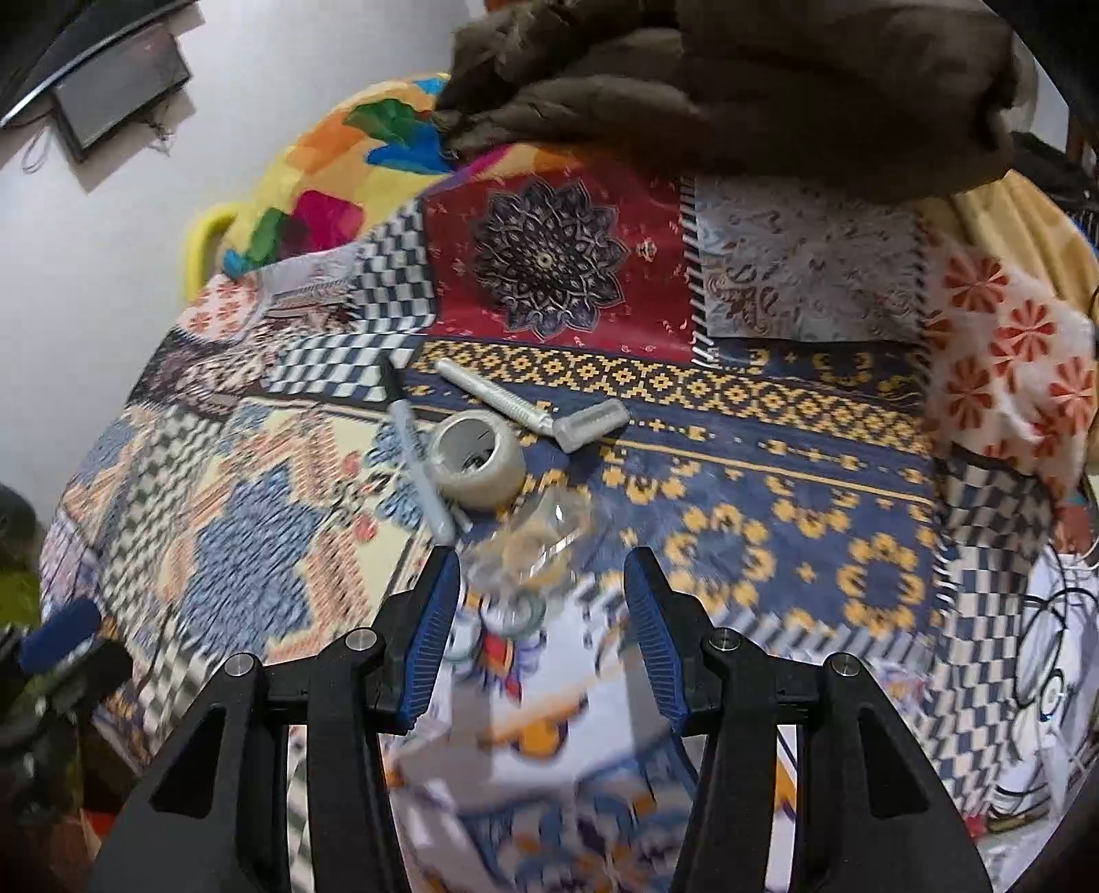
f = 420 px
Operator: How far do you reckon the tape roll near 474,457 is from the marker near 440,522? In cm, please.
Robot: About 3.1 centimeters.
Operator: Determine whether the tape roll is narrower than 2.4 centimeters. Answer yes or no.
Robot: No
